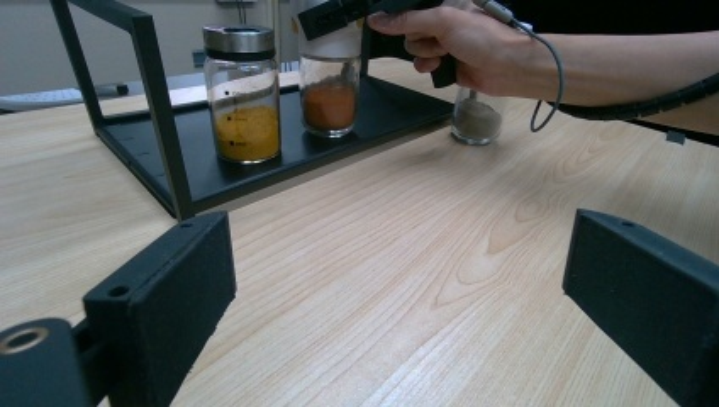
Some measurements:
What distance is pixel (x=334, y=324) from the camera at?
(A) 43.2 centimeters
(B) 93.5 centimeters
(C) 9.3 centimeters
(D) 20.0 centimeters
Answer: (D) 20.0 centimeters
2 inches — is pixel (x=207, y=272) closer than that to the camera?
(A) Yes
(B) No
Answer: (B) No
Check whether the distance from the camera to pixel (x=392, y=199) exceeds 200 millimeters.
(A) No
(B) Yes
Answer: (B) Yes
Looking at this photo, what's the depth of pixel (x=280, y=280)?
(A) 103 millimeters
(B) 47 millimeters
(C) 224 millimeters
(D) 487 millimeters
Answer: (C) 224 millimeters
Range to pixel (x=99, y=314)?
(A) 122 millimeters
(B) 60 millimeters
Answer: (B) 60 millimeters
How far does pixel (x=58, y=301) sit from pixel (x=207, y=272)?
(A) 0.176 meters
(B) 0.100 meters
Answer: (A) 0.176 meters
